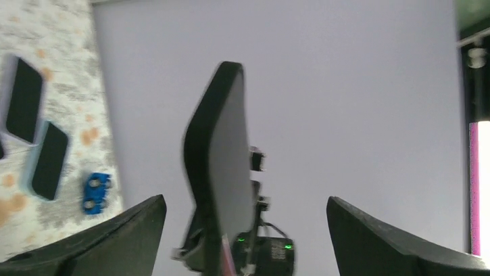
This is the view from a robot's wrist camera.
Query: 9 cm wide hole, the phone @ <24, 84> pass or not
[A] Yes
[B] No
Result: [A] Yes
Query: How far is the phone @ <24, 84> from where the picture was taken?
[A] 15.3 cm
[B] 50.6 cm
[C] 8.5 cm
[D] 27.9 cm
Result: [B] 50.6 cm
